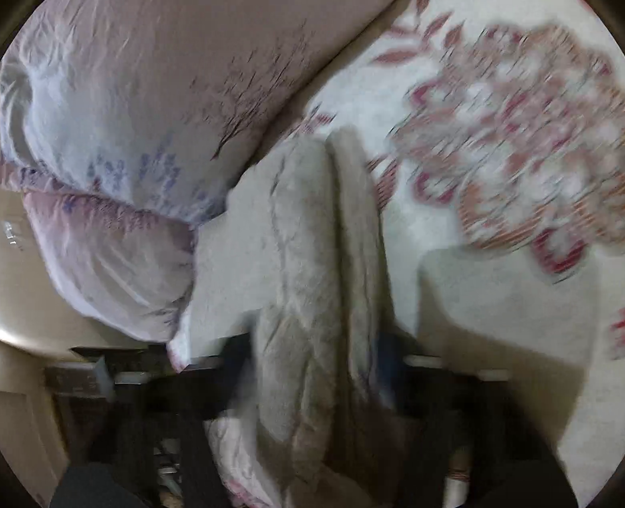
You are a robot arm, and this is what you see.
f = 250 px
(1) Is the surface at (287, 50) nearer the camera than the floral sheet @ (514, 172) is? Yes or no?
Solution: No.
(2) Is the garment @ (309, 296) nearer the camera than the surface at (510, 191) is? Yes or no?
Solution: No.
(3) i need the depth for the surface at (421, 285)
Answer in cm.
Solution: 8.7 centimeters from the camera.
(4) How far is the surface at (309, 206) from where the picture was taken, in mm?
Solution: I'd say 117 millimeters.
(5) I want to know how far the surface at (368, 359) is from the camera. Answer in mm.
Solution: Close to 101 millimeters.
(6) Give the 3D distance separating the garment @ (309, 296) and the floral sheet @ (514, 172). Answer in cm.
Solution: The distance is about 9.7 centimeters.
